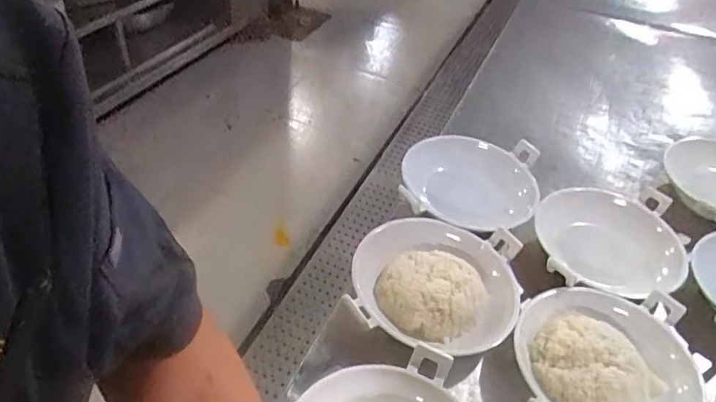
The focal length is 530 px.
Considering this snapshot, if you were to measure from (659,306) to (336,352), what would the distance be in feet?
1.75

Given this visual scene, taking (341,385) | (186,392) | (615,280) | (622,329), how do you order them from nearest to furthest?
(186,392) < (341,385) < (622,329) < (615,280)

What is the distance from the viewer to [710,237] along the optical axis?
1056 millimetres

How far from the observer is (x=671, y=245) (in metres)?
0.98

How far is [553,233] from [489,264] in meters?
0.24

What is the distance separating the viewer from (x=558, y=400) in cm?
74.4

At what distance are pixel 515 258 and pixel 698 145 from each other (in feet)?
2.33

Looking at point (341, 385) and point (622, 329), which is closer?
point (341, 385)

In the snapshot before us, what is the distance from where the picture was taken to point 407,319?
78.5 cm

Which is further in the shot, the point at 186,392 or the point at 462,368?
the point at 462,368

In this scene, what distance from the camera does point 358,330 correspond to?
750mm

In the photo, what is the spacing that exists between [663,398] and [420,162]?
65.1 cm

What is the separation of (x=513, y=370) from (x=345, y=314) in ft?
0.88

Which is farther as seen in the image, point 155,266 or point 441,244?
point 441,244

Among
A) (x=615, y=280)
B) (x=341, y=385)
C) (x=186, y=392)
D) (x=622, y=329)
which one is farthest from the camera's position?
(x=615, y=280)

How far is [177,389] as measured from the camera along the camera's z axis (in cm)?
37.1

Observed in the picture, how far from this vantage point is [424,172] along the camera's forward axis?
1.20 metres

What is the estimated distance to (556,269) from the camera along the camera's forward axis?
90.8cm

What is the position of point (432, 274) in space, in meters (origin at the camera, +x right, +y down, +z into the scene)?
(0.117, 0.115, 0.842)

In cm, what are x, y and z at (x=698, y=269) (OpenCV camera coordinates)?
(66.2, 13.4, 104.5)

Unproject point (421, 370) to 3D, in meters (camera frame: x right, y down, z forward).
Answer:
(0.085, 0.227, 0.716)

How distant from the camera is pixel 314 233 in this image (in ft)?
7.65

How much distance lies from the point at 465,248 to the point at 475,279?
0.08 metres
